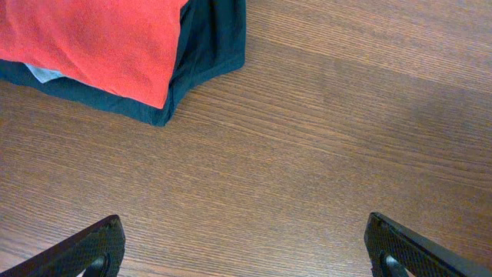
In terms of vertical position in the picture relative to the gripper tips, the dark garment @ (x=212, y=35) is further up.
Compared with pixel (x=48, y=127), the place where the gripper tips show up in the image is lower.
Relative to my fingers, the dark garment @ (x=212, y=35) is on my left.
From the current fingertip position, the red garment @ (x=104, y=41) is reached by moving 91 mm to the left, 59 mm up and 101 mm forward.
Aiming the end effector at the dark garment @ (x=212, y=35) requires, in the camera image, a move up.
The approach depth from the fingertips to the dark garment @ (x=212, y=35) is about 202 mm.
